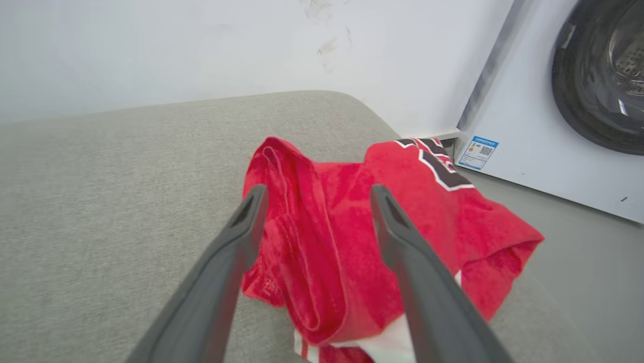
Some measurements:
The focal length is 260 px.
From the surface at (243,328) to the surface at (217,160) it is 16.8 centimetres.
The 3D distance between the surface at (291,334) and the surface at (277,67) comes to 52.7 centimetres.
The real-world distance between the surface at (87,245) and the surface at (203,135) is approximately 16.0 centimetres.
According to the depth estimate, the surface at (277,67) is 55.4 centimetres from the camera.
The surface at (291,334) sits 16.3 centimetres from the camera.
